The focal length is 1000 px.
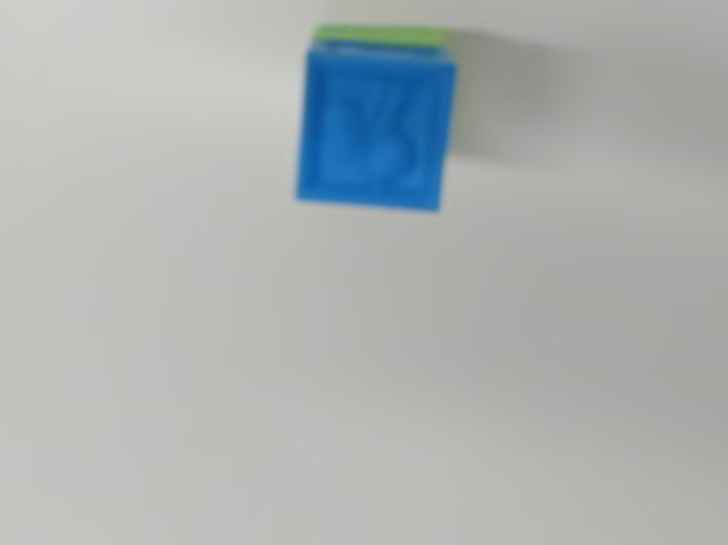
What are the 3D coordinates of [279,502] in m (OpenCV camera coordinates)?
(-0.044, 0.118, 0.525)

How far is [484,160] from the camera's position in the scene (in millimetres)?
468

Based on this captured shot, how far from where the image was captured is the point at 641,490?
519mm

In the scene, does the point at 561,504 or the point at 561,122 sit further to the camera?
the point at 561,504

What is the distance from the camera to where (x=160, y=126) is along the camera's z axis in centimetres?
46.6

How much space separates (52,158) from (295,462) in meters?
0.192

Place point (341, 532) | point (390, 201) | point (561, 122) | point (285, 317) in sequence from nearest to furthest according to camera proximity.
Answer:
point (390, 201) → point (561, 122) → point (285, 317) → point (341, 532)

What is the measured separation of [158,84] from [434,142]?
16.0 cm

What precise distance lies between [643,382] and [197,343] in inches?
8.72

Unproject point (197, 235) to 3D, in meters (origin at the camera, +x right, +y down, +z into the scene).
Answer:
(-0.079, -0.018, 0.482)

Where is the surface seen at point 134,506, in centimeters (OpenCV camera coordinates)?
(-11.9, 12.1, 52.8)

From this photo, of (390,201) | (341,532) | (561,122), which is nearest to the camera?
(390,201)

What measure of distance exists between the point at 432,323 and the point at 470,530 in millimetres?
116

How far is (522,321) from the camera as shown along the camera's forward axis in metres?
0.492

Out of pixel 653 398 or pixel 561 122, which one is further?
pixel 653 398

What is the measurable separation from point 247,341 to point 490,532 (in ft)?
0.532

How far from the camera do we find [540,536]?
0.528 meters

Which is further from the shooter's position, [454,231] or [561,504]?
[561,504]

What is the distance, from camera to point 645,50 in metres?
0.451

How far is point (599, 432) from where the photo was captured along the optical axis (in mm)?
509

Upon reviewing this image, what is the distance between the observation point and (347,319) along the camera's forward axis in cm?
49.3

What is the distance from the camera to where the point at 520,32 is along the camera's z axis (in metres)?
0.449

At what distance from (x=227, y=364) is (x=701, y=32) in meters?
0.272
